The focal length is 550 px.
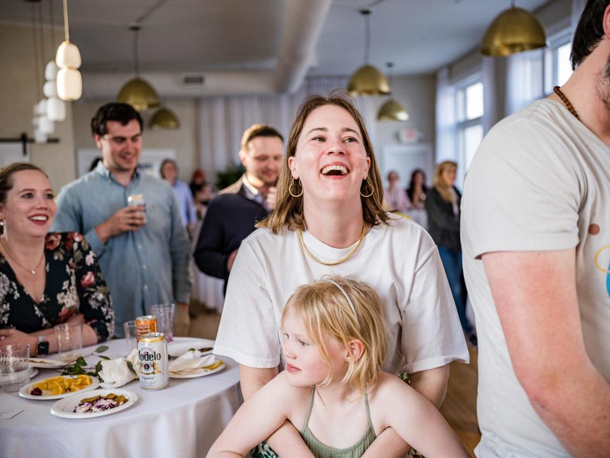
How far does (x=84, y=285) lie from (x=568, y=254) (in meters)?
2.10

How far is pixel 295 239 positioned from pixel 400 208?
685 cm

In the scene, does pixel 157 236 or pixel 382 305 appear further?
pixel 157 236

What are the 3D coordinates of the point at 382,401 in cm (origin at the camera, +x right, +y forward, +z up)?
(20, 139, -44)

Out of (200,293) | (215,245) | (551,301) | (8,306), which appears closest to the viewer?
(551,301)

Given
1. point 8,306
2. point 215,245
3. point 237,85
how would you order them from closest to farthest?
point 8,306 < point 215,245 < point 237,85

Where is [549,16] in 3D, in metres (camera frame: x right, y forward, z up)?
(2.95, 6.64, 2.55)

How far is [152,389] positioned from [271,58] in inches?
313

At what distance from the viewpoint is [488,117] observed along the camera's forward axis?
795 cm

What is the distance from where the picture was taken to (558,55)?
6.80 m

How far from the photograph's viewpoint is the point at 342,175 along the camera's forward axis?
152 cm

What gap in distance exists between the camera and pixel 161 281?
124 inches

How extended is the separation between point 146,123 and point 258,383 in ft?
31.9

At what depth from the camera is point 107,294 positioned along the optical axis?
2479mm

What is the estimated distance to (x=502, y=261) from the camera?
89 centimetres

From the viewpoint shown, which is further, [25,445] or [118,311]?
[118,311]

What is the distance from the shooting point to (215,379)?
185cm

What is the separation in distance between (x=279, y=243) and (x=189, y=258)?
6.04ft

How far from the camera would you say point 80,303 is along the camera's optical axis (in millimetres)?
2410

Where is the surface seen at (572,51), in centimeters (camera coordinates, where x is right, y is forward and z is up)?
(51, 104, 34)

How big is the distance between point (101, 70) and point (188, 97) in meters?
1.68

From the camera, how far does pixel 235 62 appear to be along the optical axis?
9.17 meters

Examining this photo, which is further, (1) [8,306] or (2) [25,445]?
(1) [8,306]
